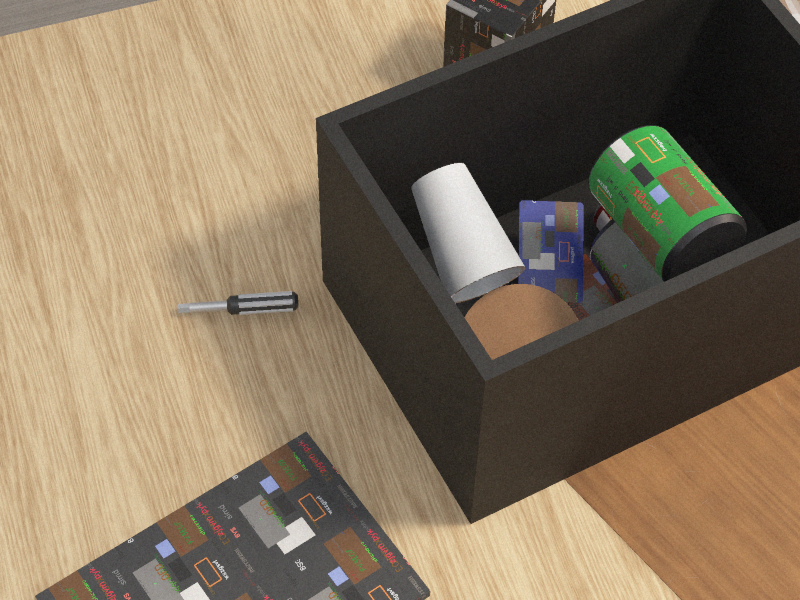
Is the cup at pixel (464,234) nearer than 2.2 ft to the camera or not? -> no
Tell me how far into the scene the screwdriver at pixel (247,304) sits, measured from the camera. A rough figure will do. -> Roughly 5 ft from the viewpoint.
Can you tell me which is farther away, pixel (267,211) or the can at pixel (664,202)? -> Probably pixel (267,211).
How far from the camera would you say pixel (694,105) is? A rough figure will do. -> That's 5 ft.
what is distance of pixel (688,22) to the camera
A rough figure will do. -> It's about 5 ft away.
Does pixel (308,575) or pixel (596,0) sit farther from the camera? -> Pixel (596,0), by depth.
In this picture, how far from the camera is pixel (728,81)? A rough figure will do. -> Its depth is about 5 ft.
